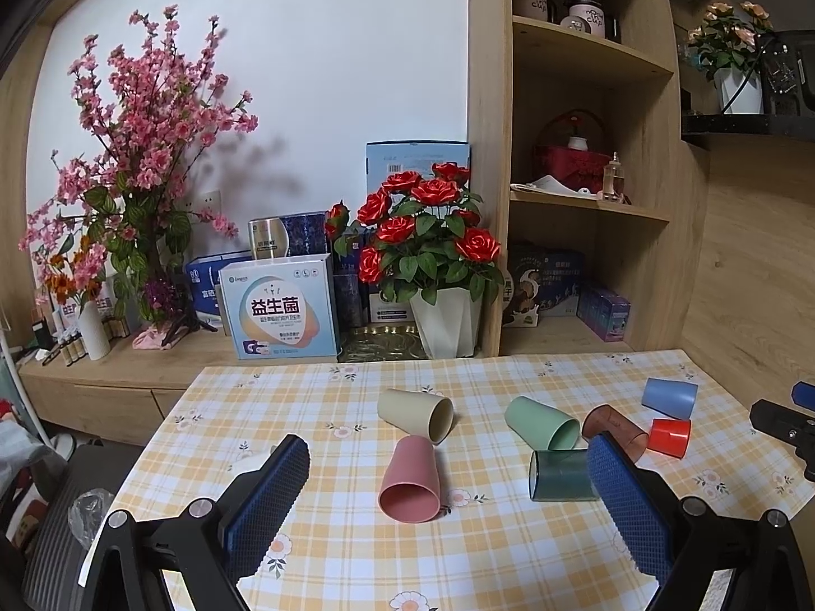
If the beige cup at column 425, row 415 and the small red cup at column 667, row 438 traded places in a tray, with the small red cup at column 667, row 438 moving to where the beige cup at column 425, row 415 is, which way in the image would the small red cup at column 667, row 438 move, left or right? left
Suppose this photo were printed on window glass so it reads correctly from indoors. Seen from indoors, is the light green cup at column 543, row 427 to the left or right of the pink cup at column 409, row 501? right
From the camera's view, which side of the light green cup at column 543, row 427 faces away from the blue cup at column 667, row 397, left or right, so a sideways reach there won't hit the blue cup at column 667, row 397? left
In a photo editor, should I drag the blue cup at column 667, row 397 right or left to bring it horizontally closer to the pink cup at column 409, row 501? left
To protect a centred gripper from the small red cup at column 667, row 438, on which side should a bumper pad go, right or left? right
